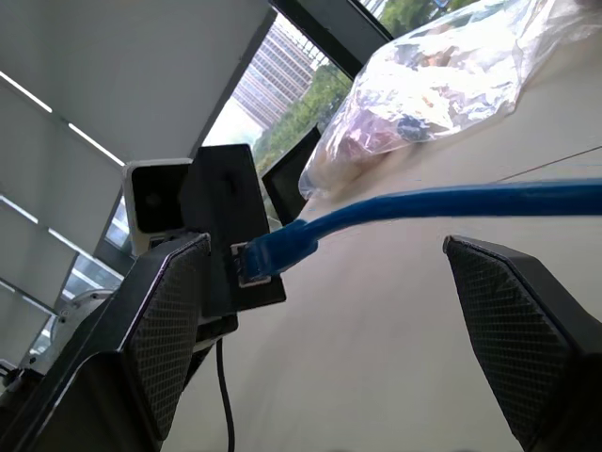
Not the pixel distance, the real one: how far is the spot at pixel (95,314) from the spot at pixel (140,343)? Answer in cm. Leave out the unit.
1.1

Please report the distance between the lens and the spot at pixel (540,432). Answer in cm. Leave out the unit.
6.5

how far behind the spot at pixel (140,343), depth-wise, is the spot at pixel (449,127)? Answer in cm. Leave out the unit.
30.9

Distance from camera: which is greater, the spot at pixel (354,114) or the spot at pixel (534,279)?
spot at pixel (354,114)

